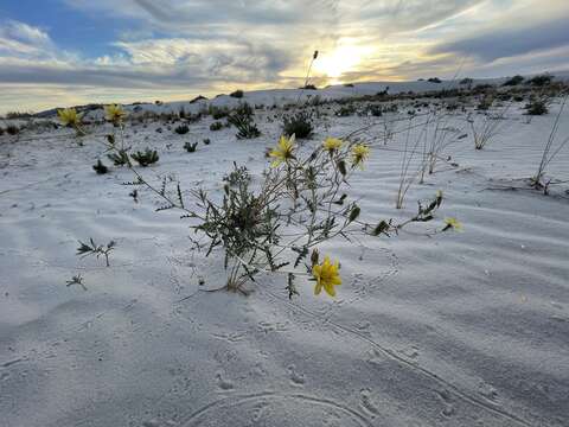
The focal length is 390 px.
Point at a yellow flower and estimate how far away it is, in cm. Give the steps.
Position in the image: (326, 276)
Edge pixels: (326, 292), (327, 256)
Size in pixels = sqrt((327 - 326)**2 + (292 - 256)**2) = 36 px
Real size ~ 4.4 cm
Distance = focal length * real size / size in pixels = 390 * 4.4 / 36 = 47.7 cm
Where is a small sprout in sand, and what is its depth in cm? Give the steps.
Position in the image: (95, 249)
Edge pixels: (77, 248), (110, 250)
Size in pixels = sqrt((110 - 77)**2 + (250 - 248)**2) = 33 px
Real size ~ 5.7 cm
Distance = focal length * real size / size in pixels = 390 * 5.7 / 33 = 67.4 cm
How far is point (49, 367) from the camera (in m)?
0.49
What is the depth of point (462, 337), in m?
0.49
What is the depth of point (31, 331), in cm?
54.6
